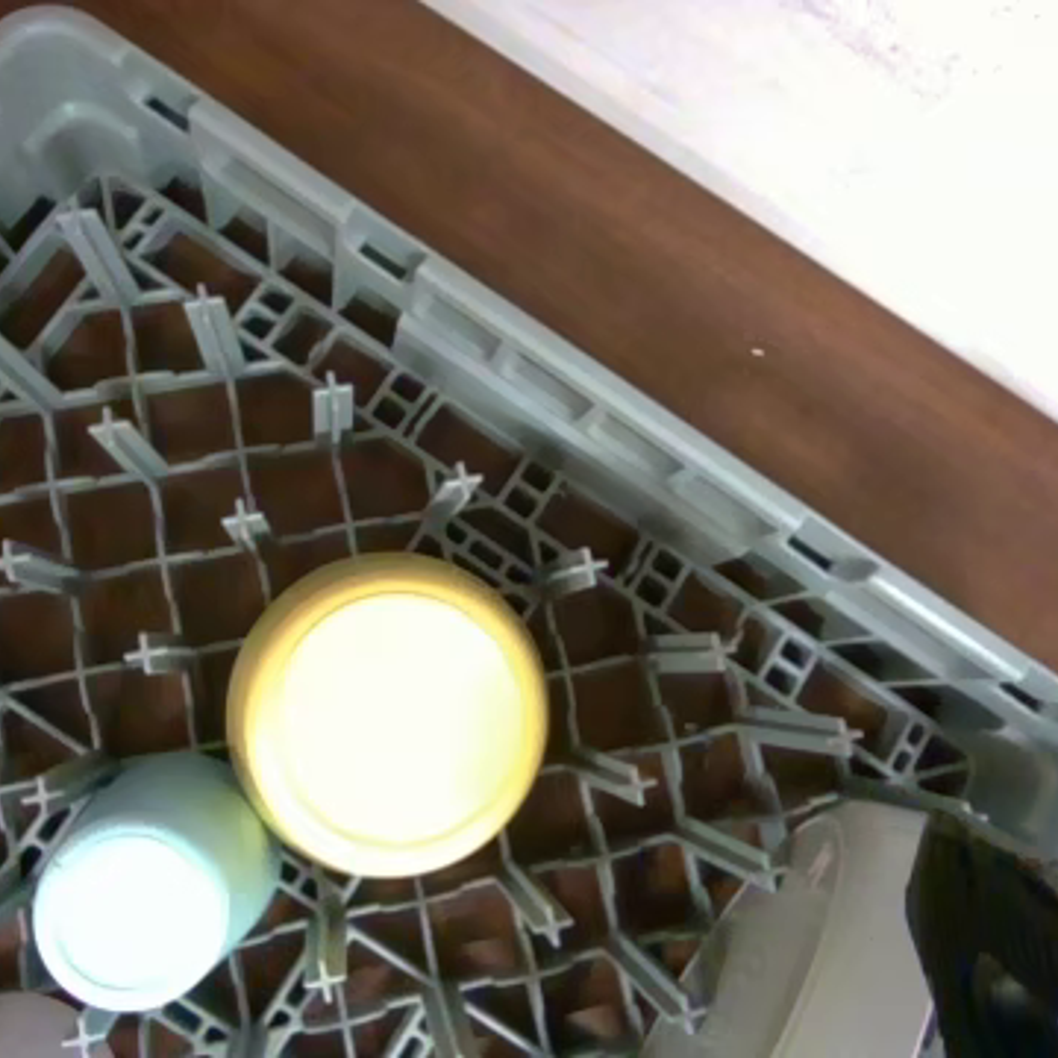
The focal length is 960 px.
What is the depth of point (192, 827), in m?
0.296
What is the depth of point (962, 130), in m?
0.357
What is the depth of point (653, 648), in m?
0.390
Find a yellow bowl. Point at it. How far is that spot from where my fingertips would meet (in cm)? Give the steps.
Where the fingertips would meet: pixel (441, 869), depth ≈ 9.5 cm
Yellow bowl: pixel (386, 689), depth ≈ 31.3 cm
Forward = object depth − fingertip depth = 31.3 − 9.5 = 21.8 cm
Right of the fingertips ≈ -2.0 cm
Down from the fingertips ≈ 1.8 cm
Straight-line distance = √(forward² + right² + down²) = √(21.8² + (-2.0)² + 1.8²) = 22.0 cm
